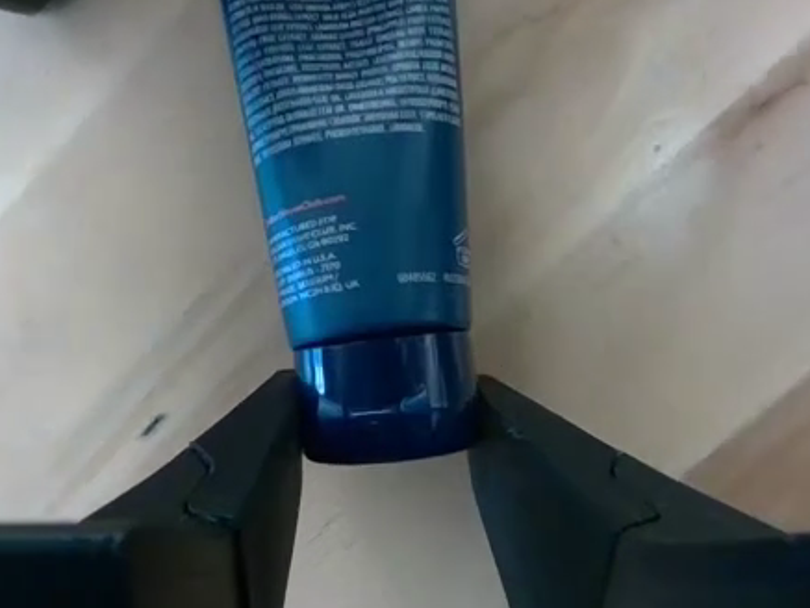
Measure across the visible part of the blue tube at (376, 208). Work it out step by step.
Actual size ≈ 3.2 cm
Endpoints: (266, 216), (463, 203)
Apparent size = √((463 - 266)² + (216 - 203)²) = 197 px
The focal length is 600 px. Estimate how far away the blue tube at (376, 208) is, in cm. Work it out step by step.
Distance from the camera = focal length · actual size / apparent size = 600 · 3.2 / 197 = 9.7 cm
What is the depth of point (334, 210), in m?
0.094
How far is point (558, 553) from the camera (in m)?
0.069
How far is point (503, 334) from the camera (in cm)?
11.8
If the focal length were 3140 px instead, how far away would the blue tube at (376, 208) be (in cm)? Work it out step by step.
Distance from the camera = focal length · actual size / apparent size = 3140 · 3.2 / 197 = 51.0 cm
